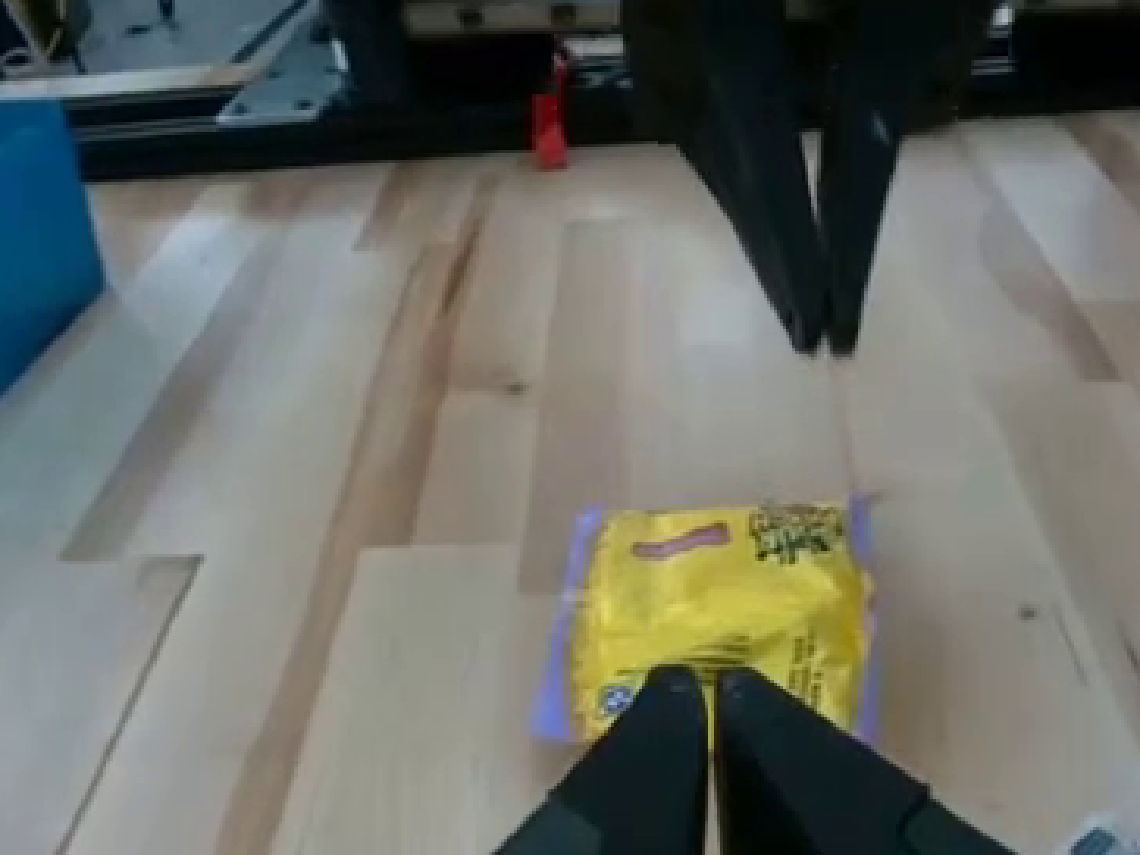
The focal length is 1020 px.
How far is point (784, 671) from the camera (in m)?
0.21
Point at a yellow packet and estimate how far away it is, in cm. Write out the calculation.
Location: (728, 587)
Opposite edges: (562, 625), (869, 618)
Apparent span = sqrt((869 - 562)**2 + (625 - 618)**2) = 307 px
Actual span ~ 7.0 cm
Depth = focal length * actual span / apparent span = 1020 * 7.0 / 307 = 23.3 cm
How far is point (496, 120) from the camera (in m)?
0.48
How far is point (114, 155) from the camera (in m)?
0.49
